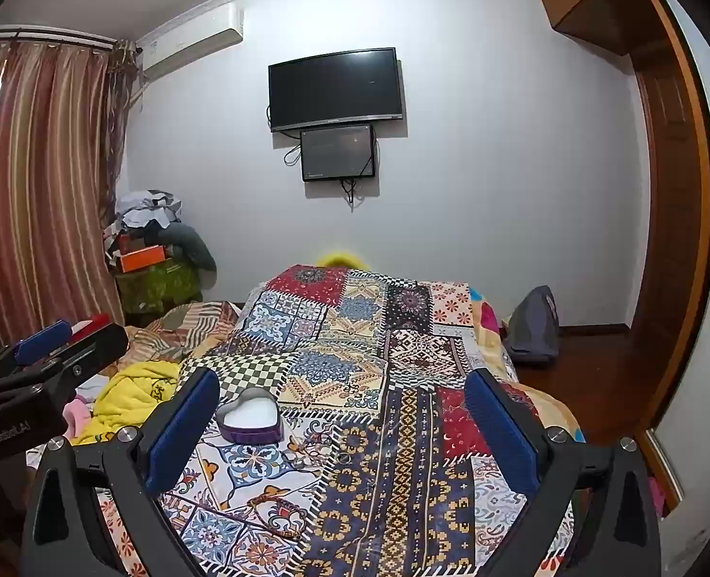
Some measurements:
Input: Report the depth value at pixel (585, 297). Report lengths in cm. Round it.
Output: 151
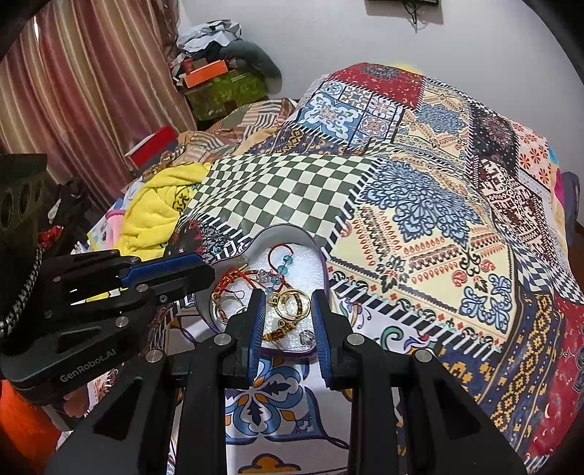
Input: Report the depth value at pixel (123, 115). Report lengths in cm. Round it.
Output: 115
